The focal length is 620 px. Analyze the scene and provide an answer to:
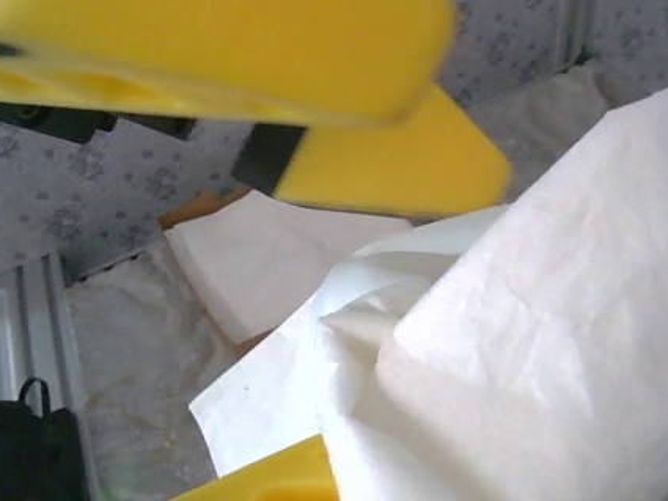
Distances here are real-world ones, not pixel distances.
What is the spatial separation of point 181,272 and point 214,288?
0.05 meters

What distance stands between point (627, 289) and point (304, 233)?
60.0 cm

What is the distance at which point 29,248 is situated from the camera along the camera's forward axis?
71.6cm

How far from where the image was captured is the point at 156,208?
0.75m

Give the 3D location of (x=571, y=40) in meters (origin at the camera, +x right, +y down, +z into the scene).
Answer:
(0.333, -0.295, 0.820)

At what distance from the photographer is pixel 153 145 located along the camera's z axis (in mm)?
686

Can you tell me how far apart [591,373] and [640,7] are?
0.81 m

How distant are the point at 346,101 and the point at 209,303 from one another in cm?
57.2

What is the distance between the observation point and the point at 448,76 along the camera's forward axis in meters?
0.79

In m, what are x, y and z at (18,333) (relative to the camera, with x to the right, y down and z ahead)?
(-0.324, 0.085, 0.663)

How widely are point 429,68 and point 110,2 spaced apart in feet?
0.10

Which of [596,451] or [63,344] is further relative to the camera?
[63,344]

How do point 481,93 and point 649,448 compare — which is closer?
point 649,448

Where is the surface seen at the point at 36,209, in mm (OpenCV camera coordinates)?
(-319, -45, 684)

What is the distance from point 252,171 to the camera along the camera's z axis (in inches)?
6.77

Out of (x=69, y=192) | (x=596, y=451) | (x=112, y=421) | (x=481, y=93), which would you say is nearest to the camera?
(x=596, y=451)

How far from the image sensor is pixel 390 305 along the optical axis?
7.0 centimetres

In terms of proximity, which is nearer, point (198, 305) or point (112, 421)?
point (112, 421)

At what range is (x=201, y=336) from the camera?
61.9 cm

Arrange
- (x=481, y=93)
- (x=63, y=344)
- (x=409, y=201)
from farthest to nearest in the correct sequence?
1. (x=481, y=93)
2. (x=63, y=344)
3. (x=409, y=201)

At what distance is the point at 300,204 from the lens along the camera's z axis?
17.4 centimetres

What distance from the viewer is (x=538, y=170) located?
2.241 ft

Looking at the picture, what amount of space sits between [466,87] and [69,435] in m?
0.62
